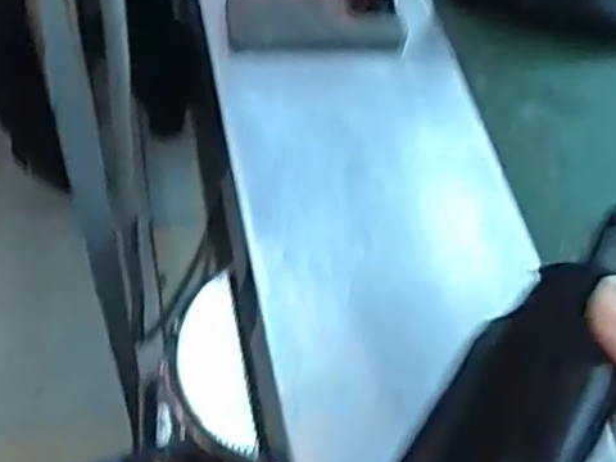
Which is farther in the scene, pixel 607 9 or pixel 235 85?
pixel 607 9

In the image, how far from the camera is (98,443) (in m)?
1.33

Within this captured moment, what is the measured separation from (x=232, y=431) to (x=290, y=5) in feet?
1.70

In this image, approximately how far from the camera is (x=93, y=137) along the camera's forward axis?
1.967ft

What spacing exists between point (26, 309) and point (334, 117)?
2.984 feet

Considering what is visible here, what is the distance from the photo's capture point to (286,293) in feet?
1.83

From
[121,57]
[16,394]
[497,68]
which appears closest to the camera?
[121,57]

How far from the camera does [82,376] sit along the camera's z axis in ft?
4.41

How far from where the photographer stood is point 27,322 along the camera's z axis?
1340mm

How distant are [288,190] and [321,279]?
0.09m

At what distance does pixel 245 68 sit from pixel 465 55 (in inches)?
8.91

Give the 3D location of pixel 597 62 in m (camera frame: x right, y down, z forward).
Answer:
(0.303, -0.176, 0.805)

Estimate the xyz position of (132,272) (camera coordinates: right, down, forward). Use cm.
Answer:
(-19.8, 4.7, 81.3)

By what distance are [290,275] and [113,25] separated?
0.22 meters

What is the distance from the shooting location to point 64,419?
1312 mm

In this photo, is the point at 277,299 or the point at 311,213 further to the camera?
the point at 311,213

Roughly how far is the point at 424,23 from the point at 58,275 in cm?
90.4

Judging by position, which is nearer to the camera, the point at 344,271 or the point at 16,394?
the point at 344,271

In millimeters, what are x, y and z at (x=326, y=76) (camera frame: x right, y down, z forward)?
(17, -146, 710)

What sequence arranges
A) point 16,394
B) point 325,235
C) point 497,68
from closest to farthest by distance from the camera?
point 325,235 → point 497,68 → point 16,394

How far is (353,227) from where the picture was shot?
611 mm

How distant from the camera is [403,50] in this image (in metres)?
0.73

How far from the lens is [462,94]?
2.302 feet
